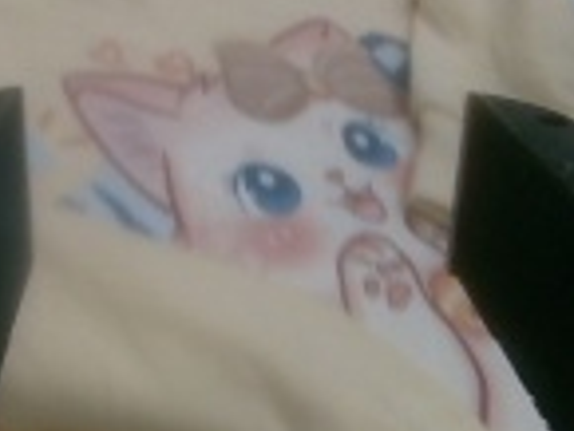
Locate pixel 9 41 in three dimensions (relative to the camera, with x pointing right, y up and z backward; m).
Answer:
(-0.094, 0.058, -0.277)

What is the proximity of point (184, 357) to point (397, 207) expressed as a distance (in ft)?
0.388

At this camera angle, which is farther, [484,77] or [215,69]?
[484,77]

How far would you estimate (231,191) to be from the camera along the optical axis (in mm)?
265

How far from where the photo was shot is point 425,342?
251 mm

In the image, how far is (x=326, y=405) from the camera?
0.617 feet

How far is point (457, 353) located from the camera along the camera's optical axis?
0.252 m

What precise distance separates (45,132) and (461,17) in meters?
0.208

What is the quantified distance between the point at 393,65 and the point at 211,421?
0.652 ft

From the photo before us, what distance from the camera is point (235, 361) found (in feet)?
0.620

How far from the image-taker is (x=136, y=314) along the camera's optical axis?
0.190 meters

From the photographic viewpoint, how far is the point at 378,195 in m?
0.286

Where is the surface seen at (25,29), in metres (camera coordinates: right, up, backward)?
(-0.090, 0.064, -0.284)

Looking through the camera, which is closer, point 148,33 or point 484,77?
point 148,33

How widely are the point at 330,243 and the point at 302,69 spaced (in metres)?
0.084

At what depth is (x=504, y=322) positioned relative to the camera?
9.9 cm

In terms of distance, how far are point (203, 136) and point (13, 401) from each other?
0.402 ft

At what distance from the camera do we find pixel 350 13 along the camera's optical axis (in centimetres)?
36.0

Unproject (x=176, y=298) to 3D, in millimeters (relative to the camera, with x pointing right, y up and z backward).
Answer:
(-25, -18, -194)

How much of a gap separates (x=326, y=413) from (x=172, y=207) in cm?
8.8
